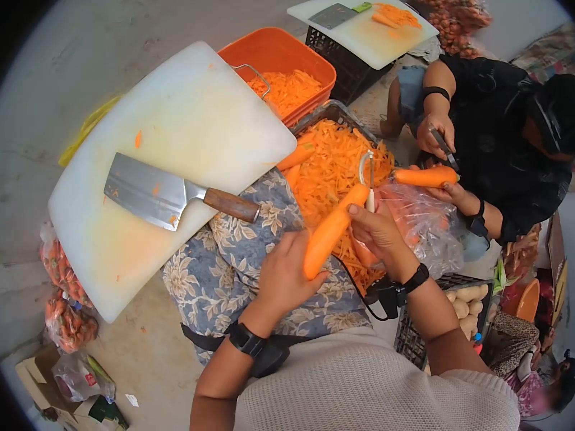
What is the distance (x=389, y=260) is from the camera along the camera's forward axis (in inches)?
12.47

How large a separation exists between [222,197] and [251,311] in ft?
0.579

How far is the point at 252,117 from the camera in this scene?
1.178 ft

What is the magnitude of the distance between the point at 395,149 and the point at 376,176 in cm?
45.0

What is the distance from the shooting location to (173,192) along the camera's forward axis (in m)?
0.333

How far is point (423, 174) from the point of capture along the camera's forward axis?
1.255 feet

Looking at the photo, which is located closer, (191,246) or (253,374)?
(253,374)

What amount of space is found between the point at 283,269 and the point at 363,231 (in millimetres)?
141

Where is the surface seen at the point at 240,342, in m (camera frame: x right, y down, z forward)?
(-0.072, 0.184, 0.282)

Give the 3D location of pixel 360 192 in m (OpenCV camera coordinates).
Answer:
(0.108, -0.035, 0.317)

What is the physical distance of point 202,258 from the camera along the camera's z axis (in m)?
0.369

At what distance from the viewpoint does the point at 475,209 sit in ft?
1.303

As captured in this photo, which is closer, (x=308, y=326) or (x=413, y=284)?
(x=413, y=284)

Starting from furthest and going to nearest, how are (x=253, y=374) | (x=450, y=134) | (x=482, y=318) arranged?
(x=482, y=318)
(x=450, y=134)
(x=253, y=374)

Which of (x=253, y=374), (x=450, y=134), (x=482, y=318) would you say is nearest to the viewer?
(x=253, y=374)

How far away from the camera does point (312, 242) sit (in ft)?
1.057

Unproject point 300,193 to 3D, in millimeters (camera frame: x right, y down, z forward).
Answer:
(34, -59, 585)

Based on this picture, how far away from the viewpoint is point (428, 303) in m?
0.281

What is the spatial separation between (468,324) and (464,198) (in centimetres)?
59.7

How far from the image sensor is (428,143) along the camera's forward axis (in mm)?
342

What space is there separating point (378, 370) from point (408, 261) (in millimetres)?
179

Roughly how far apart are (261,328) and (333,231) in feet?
0.594

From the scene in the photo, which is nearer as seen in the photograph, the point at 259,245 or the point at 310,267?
the point at 310,267
